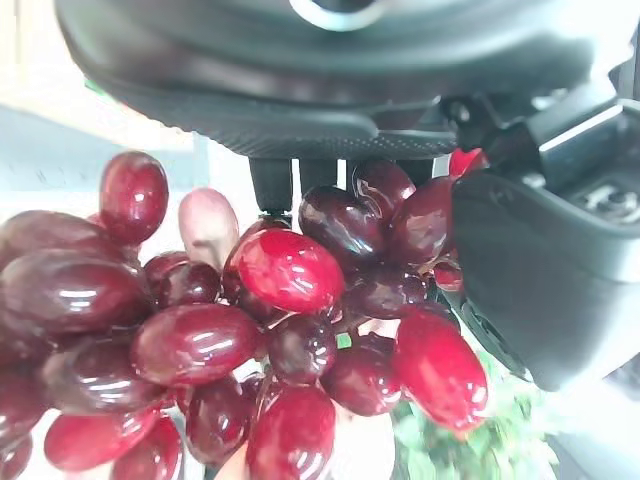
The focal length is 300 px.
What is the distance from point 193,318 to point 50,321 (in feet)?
0.12

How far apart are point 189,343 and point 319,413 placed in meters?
0.04

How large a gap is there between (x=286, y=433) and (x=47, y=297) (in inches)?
2.81

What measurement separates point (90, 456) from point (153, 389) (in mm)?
34

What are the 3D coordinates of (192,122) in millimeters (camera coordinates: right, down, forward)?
(-31, -27, 65)

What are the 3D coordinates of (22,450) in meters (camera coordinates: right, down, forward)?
(-0.096, 0.062, 0.089)

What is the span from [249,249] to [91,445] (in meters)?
0.08

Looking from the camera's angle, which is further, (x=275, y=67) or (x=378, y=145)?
(x=378, y=145)

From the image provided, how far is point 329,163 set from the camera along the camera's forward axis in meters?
0.12

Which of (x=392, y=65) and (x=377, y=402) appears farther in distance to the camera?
(x=377, y=402)

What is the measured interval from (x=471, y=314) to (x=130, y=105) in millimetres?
102

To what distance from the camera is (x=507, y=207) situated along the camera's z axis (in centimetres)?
6.4

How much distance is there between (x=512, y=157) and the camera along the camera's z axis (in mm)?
62

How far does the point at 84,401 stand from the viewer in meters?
0.08

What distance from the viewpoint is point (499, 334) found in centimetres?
8.7

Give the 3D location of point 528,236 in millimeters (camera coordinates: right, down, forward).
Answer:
(40, -3, 62)

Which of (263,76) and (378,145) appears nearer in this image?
(263,76)

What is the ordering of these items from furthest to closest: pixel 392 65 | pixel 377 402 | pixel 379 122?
pixel 377 402 > pixel 379 122 > pixel 392 65

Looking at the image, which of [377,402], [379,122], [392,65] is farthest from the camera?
[377,402]

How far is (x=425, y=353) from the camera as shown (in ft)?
0.27

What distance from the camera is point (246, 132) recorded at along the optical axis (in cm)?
7.1

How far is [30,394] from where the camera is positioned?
0.07 meters

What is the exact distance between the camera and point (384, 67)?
0.05 m
